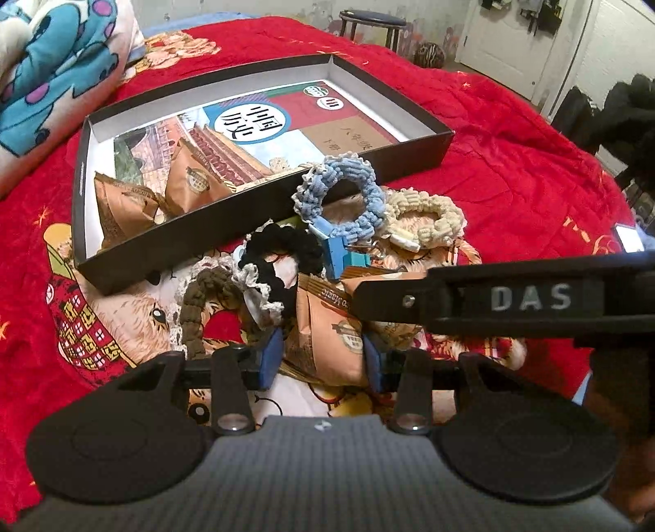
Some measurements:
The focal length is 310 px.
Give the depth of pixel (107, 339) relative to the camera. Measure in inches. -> 6.1 in
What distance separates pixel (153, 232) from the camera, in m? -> 0.157 m
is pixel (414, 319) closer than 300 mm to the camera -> yes
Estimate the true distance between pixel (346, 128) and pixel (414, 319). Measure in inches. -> 9.1 in
